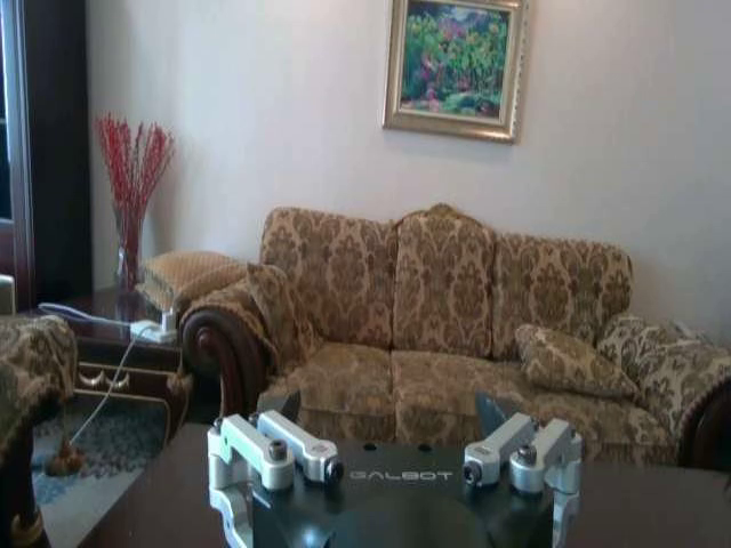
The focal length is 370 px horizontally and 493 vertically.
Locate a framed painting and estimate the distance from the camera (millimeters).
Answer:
[455, 65], 2163 millimeters

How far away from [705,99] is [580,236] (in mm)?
902

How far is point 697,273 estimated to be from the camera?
7.355 ft

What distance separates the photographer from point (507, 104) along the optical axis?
218.0 centimetres

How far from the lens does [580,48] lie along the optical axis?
214.6 centimetres

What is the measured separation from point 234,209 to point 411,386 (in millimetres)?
1419

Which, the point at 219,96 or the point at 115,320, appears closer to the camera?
the point at 115,320

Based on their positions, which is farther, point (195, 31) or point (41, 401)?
point (195, 31)

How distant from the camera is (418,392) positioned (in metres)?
1.445

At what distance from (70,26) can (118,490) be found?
1889 millimetres

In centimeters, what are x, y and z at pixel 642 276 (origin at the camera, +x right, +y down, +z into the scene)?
(165.6, -0.7, 225.1)

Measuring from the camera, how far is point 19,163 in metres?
1.832

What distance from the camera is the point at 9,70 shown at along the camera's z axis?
5.807 feet

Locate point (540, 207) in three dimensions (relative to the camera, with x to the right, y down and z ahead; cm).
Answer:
(102.2, -32.2, 223.3)

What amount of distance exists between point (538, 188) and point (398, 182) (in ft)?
2.774

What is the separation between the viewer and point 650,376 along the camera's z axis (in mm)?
1567

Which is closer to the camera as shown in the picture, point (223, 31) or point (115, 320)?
point (115, 320)

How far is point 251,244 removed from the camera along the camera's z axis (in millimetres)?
2283
